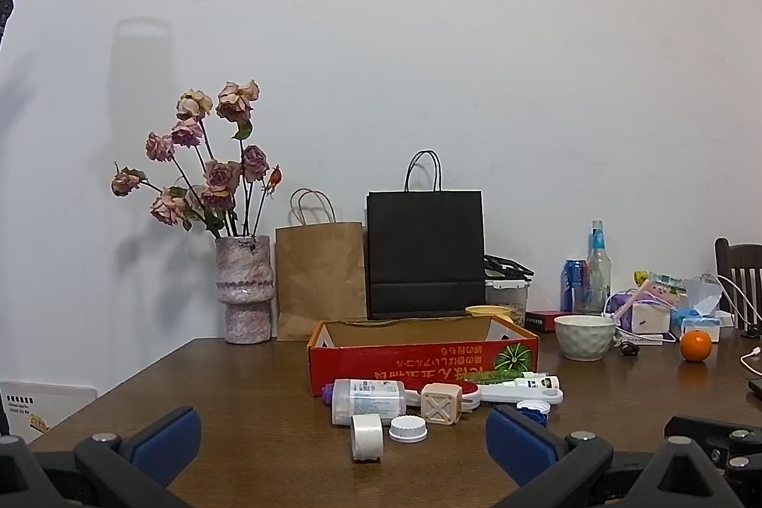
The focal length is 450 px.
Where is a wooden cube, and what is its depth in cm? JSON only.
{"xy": [441, 404], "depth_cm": 49.6}
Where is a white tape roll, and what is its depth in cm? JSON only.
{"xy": [366, 437], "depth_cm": 40.2}
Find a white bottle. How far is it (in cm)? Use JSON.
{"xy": [368, 401], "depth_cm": 49.1}
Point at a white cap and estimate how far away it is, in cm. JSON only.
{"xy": [408, 429], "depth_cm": 45.7}
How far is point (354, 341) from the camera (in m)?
0.83
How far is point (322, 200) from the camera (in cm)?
106.4
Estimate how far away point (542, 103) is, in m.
1.02
